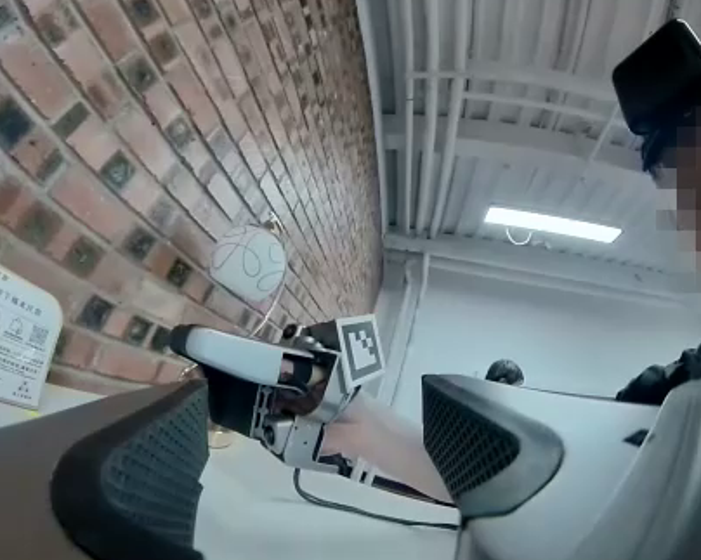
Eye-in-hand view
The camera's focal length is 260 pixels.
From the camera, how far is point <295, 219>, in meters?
0.800 meters
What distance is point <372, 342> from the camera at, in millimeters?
270 millimeters
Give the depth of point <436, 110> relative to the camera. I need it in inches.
56.1 inches
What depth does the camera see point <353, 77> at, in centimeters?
100.3 centimeters
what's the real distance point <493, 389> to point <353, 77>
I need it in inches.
52.6 inches
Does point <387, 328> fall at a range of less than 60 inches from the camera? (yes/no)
no
